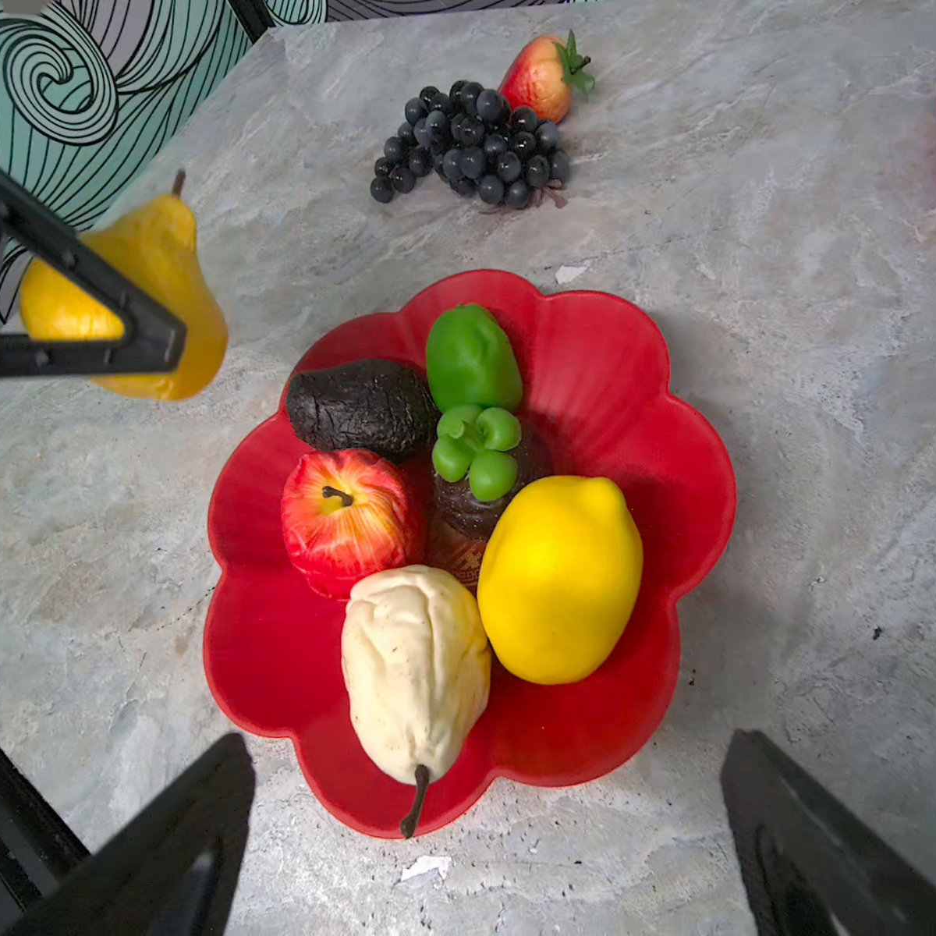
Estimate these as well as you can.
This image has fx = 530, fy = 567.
State the distance between the gripper fingertips and the dark avocado at column 363, row 404.
20.3 centimeters.
With a tolerance of 2.8 centimeters, is the gripper pointed at the red apple at column 352, row 512?
Nope.
How far off are the gripper fingertips from the red bowl at column 551, row 735?
11.7 centimeters.
If the end effector travels 6 centimeters straight along where it's pointed, does it stop short of the red apple at column 352, row 512?
Yep.
